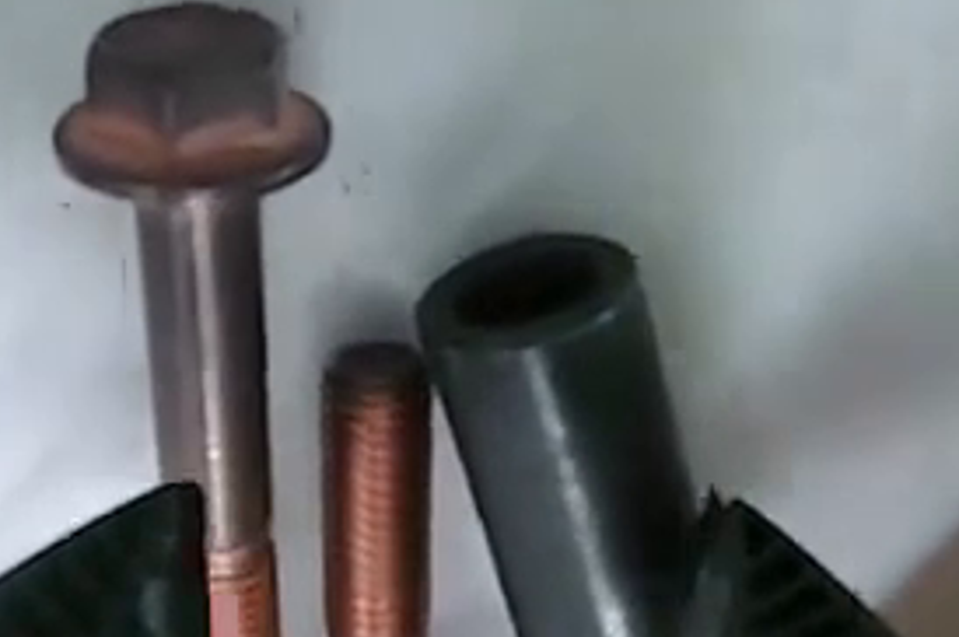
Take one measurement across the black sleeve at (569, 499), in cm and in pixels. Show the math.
Actual size ~ 1.8 cm
Opposite edges: (484, 528), (684, 462)
Size in the image = sqrt((684 - 484)**2 + (528 - 462)**2) = 211 px
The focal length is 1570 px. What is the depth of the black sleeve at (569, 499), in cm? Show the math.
Depth = focal length * actual size / size in the image = 1570 * 1.8 / 211 = 13.4 cm
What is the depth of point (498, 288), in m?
0.13
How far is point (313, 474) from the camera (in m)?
0.15
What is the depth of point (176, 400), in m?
0.13
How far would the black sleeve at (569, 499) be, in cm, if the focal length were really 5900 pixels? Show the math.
Depth = focal length * actual size / size in the image = 5900 * 1.8 / 211 = 50.3 cm
